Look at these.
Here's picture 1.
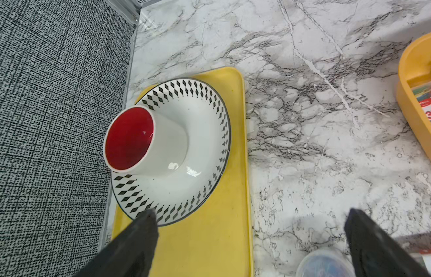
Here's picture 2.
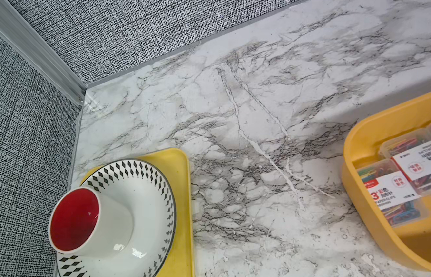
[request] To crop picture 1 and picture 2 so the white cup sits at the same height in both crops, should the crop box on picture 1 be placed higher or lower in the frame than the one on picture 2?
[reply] higher
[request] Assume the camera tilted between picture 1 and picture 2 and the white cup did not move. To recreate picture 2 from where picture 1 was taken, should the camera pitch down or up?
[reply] up
